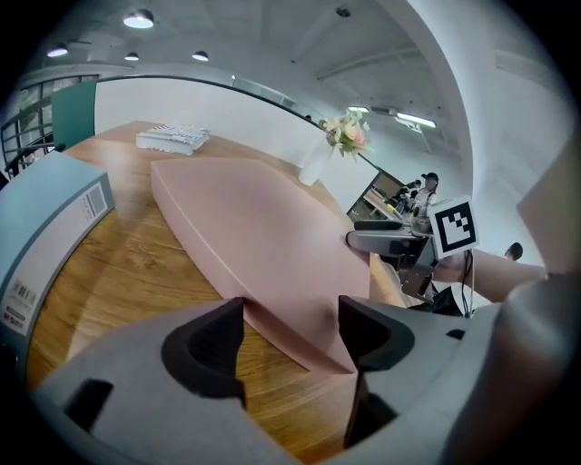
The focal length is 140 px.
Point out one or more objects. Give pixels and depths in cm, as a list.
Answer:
- pink box (263,245): 10.9 cm

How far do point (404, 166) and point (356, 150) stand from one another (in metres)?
4.73

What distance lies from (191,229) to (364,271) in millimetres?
172

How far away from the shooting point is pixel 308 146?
0.65 meters

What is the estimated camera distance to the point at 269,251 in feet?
0.35

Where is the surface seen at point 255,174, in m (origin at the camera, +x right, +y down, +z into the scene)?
(-0.048, -0.077, 0.180)

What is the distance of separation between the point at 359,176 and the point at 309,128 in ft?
1.56

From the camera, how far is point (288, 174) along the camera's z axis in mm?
523

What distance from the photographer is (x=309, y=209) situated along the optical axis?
178mm

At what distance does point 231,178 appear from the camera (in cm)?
14.7

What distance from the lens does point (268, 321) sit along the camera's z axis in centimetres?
8.3

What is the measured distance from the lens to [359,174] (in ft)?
2.68

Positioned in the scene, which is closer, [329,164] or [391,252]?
[391,252]

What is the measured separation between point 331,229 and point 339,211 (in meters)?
0.37

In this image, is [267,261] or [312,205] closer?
[267,261]

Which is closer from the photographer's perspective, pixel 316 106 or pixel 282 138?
pixel 282 138

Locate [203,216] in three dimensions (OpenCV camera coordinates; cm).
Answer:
(-7.2, -1.1, 10.3)

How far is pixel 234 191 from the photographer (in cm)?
13.5
